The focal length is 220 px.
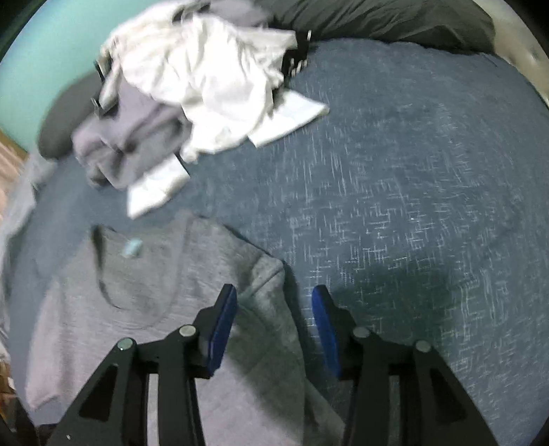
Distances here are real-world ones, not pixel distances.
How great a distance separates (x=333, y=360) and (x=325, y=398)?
0.091 m

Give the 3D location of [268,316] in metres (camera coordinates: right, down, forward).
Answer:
(-0.004, 0.063, 0.138)

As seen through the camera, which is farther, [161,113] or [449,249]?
[161,113]

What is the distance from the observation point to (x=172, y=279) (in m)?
0.179

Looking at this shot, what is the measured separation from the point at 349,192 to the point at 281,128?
0.120 metres

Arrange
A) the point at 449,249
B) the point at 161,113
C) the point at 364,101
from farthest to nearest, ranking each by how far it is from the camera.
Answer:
the point at 161,113 > the point at 364,101 > the point at 449,249

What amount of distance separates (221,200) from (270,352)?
6.14 inches

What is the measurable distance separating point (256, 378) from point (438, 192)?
21.9 cm

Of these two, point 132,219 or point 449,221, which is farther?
point 132,219

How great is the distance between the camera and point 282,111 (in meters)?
0.264

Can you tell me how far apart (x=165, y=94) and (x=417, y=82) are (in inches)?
15.92

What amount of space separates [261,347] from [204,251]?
0.091 meters

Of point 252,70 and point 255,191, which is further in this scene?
point 252,70

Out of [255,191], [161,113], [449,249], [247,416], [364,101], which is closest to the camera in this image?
[247,416]

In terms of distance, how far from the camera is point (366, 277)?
152 millimetres

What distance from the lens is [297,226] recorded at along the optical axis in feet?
0.614

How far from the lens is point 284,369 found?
0.378 ft

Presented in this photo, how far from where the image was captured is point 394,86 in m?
0.249

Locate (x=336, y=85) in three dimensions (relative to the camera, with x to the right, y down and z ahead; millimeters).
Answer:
(96, -217, 279)

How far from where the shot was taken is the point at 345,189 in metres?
0.192

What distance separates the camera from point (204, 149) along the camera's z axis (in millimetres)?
267

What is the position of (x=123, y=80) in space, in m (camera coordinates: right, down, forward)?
(-0.282, -0.275, 0.266)

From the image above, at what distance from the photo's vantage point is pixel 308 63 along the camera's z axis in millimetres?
341
